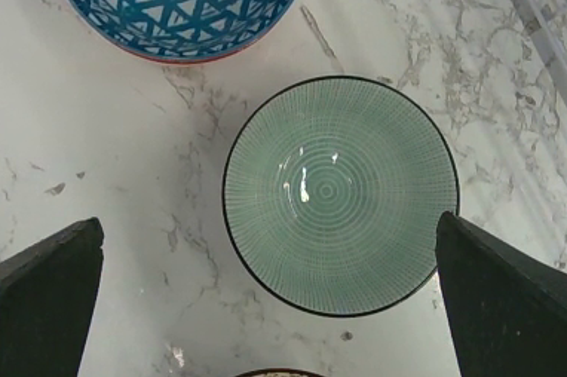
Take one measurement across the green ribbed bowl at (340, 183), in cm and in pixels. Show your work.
True size ~ 11.1 cm
Edges: (297, 305), (380, 84)
Size in the image = sqrt((380 - 297)**2 + (305 - 84)**2) = 236 px
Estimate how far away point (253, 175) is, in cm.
28.4
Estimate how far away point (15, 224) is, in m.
0.310
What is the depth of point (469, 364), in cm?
12.5
